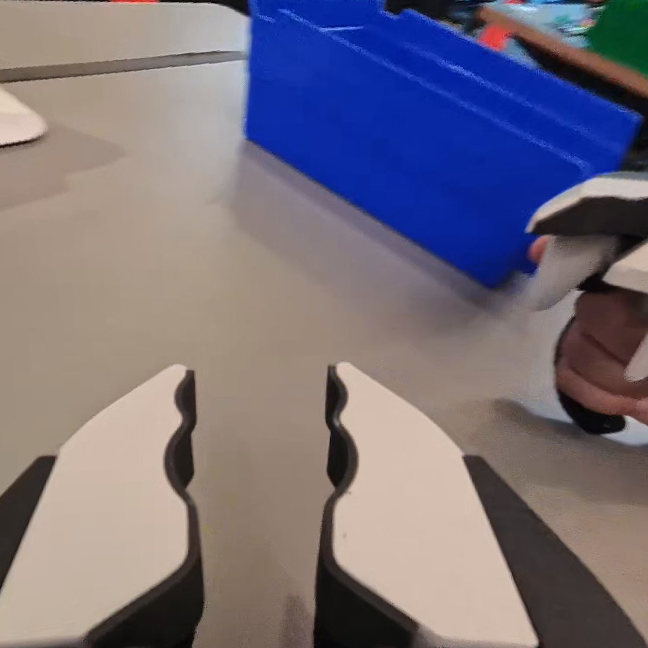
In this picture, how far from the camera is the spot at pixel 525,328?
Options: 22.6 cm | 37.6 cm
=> 37.6 cm
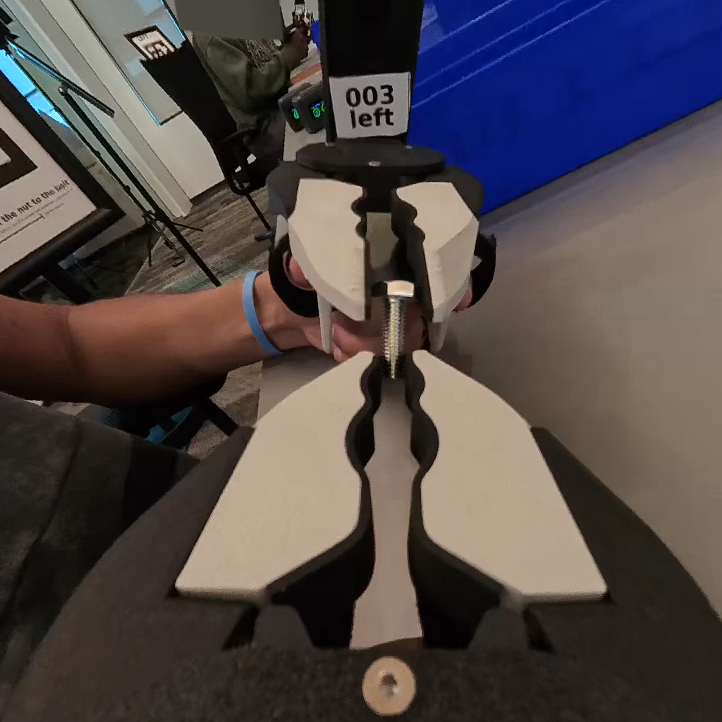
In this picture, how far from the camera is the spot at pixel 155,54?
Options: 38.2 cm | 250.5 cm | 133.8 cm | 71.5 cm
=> 250.5 cm
